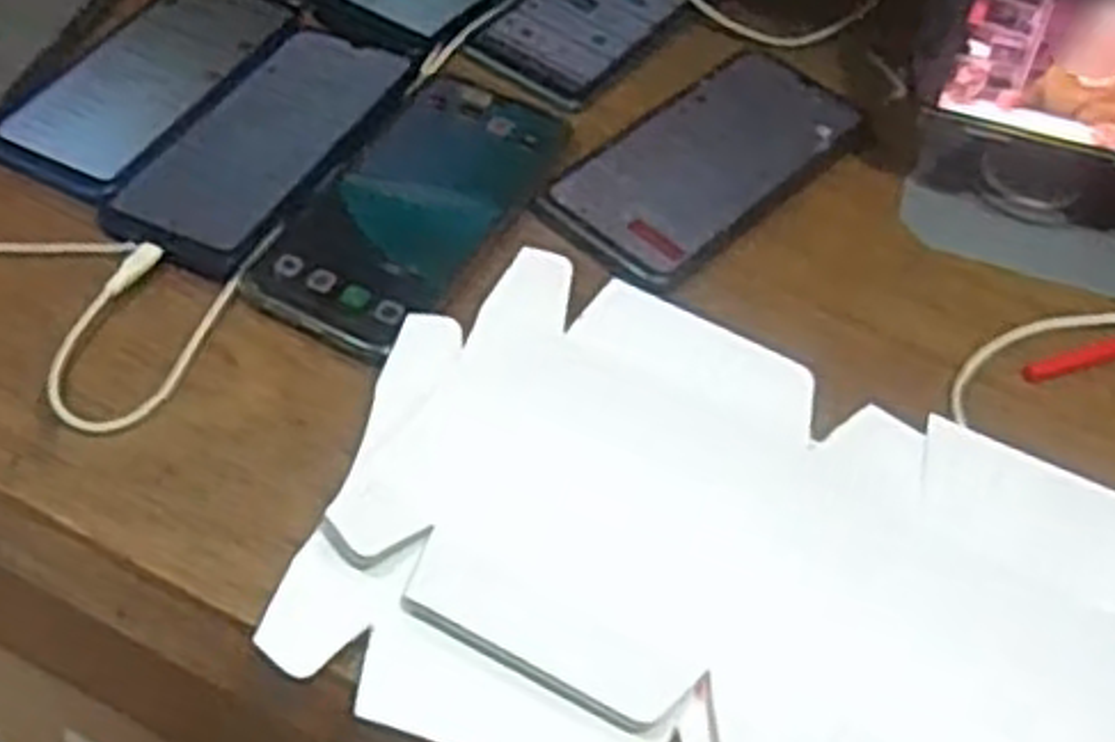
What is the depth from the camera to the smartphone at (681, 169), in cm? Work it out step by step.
Edges: (591, 251), (811, 79)
Physical span across the line of sight ≈ 13.5 cm
Span in pixels = √((811 − 591)² + (251 − 79)²) = 279 px
Focal length ≈ 1280 px
Depth = focal length × physical span ÷ span in pixels = 1280 × 13.5 ÷ 279 = 61.9 cm
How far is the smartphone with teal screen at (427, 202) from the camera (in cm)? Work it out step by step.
Edges: (506, 96), (309, 333)
Physical span across the line of sight ≈ 14.1 cm
Span in pixels = √((506 − 309)² + (333 − 96)²) = 308 px
Depth = focal length × physical span ÷ span in pixels = 1280 × 14.1 ÷ 308 = 58.6 cm
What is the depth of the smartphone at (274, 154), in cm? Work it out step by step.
Edges: (166, 255), (375, 48)
Physical span across the line of sight ≈ 14.0 cm
Span in pixels = √((375 − 166)² + (255 − 48)²) = 294 px
Depth = focal length × physical span ÷ span in pixels = 1280 × 14.0 ÷ 294 = 61.0 cm
